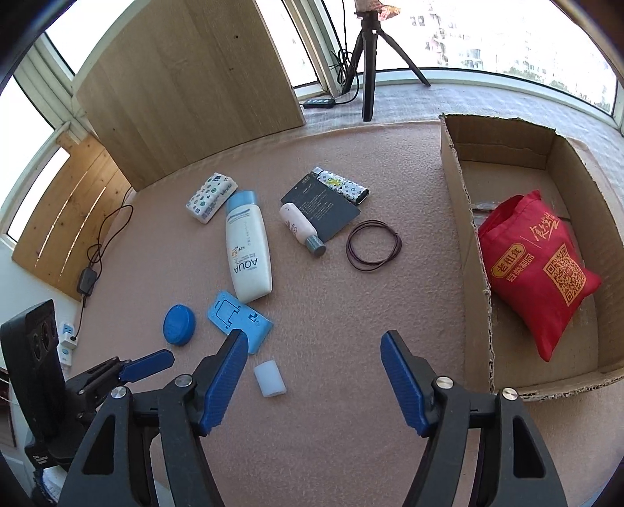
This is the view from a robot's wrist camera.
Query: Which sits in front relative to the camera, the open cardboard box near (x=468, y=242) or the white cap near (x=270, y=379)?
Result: open cardboard box
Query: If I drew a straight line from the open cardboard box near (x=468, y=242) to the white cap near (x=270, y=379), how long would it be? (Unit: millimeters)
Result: 189
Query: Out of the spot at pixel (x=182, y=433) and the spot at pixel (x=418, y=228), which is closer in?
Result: spot at pixel (x=182, y=433)
